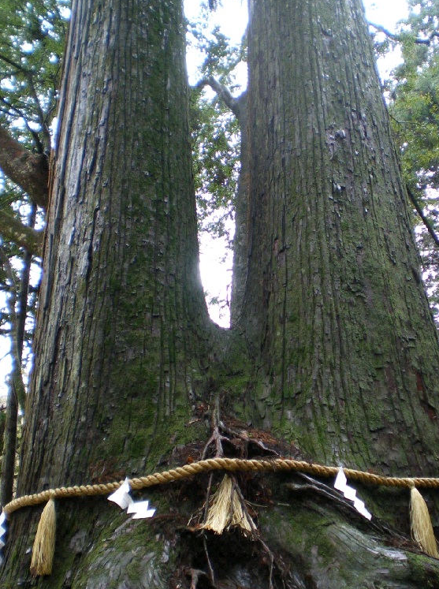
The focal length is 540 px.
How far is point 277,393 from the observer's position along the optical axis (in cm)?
213

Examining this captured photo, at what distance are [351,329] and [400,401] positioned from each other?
0.33m

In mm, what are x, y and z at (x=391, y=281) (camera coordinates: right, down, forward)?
(720, -56, 2227)

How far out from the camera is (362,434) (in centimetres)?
191

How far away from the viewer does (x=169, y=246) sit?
2.36 meters

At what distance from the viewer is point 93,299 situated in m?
2.18

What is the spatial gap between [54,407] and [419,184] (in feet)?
28.5

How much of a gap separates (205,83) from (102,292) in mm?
5304

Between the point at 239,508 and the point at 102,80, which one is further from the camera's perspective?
the point at 102,80

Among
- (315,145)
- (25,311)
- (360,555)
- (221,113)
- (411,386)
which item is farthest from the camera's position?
(221,113)

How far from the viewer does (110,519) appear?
5.80 feet

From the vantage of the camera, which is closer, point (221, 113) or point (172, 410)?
point (172, 410)

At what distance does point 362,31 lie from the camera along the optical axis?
9.48ft

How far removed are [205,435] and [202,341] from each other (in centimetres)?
48

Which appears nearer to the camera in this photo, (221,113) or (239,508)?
(239,508)

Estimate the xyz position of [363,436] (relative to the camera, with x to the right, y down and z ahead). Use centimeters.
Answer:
(51, 51, 191)

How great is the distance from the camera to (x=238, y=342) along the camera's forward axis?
242 centimetres

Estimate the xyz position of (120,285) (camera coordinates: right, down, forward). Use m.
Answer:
(-0.40, -0.04, 2.20)

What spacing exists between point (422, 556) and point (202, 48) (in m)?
7.36

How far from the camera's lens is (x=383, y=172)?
8.26 ft

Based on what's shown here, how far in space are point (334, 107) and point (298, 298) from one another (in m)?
1.03

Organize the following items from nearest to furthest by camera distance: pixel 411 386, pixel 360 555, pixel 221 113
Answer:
pixel 360 555 → pixel 411 386 → pixel 221 113

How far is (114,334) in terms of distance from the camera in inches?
83.4
